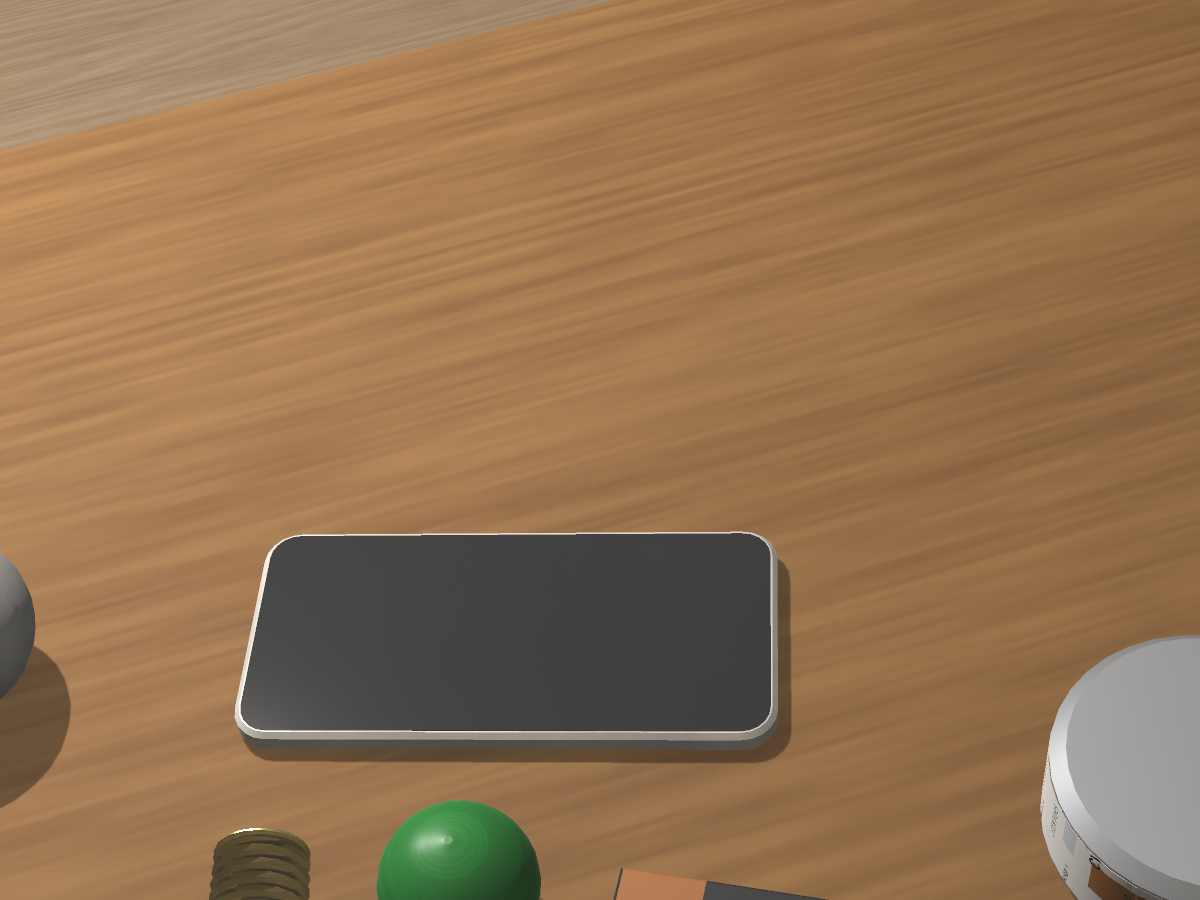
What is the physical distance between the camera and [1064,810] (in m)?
0.536

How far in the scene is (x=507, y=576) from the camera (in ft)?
2.068

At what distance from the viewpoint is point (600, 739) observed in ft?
1.938

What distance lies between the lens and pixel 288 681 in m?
0.610

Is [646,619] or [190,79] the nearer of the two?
[646,619]

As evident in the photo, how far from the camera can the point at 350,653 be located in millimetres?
615

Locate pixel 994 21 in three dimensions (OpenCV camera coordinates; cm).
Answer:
(15.2, -16.5, 80.6)

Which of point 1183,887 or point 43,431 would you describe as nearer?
point 1183,887

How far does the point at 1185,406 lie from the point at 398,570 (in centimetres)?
25.5

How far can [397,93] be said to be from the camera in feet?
2.638

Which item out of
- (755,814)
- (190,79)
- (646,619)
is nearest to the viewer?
(755,814)

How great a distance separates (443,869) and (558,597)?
0.118 m

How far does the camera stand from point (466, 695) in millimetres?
602

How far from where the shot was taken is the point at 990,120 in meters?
0.767

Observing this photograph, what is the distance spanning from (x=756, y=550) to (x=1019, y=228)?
17.6cm

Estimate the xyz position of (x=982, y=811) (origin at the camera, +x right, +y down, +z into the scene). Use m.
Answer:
(0.105, 0.099, 0.573)

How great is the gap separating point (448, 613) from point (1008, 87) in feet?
1.023
